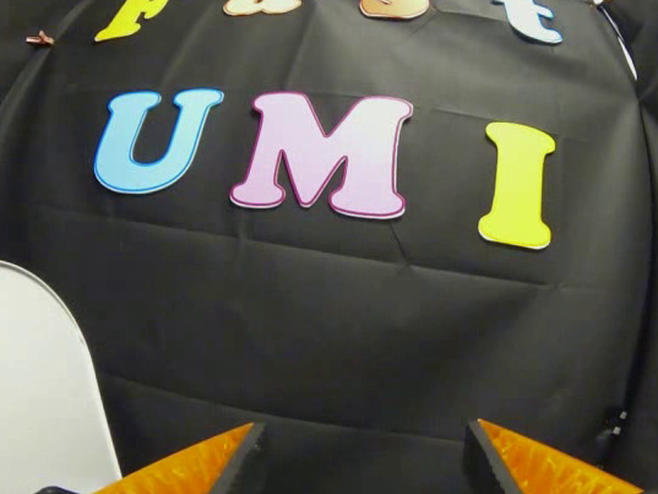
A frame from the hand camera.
A straight line from the black cloth wall located at (363,338) to point (626,81) would be one hundred twenty-six centimetres long.
Between point (626,81) and the black cloth wall located at (363,338), the object deeper in the scene is point (626,81).
The camera sees point (435,212) at a depth of eighty-five centimetres.
The real-world distance between point (324,145) and point (631,41) is approximately one hundred twenty-four centimetres.
Point (631,41) appears at a camera distance of ninety-five centimetres.
By my estimate, point (324,145) is eighty-six centimetres from the camera.
